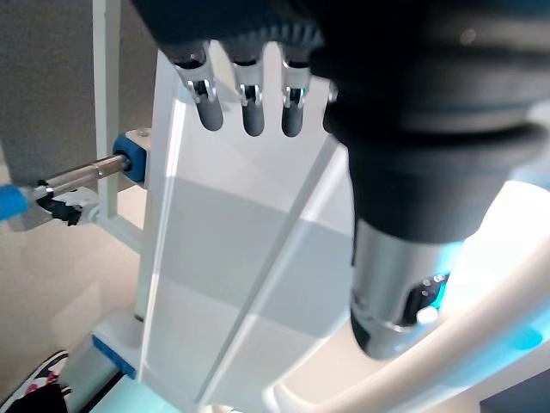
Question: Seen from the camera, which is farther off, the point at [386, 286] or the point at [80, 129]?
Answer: the point at [80, 129]

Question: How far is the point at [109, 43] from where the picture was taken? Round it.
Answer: 41 centimetres

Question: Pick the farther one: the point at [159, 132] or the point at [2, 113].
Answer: the point at [2, 113]

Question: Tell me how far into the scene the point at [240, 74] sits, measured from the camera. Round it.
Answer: 15 centimetres

